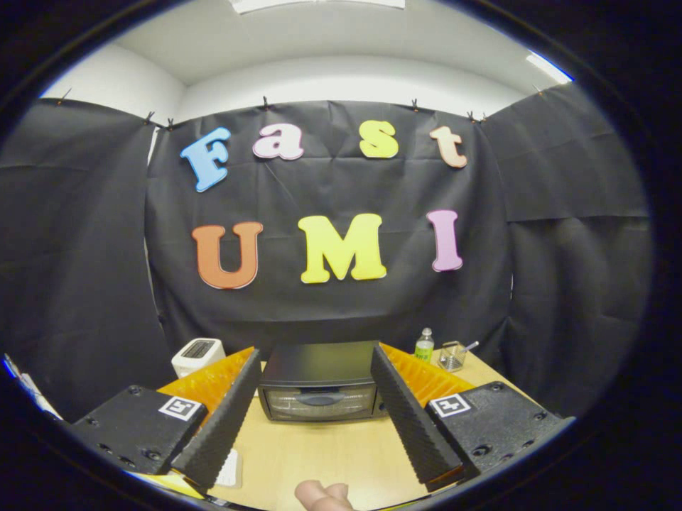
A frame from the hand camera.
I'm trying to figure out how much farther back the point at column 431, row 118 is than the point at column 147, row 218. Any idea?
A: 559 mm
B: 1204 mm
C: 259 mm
C
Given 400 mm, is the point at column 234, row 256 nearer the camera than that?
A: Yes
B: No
B
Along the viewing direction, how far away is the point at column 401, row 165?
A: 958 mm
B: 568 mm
A
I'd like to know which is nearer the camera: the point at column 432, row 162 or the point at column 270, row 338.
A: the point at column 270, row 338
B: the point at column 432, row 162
A
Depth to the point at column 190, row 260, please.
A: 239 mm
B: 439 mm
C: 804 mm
C
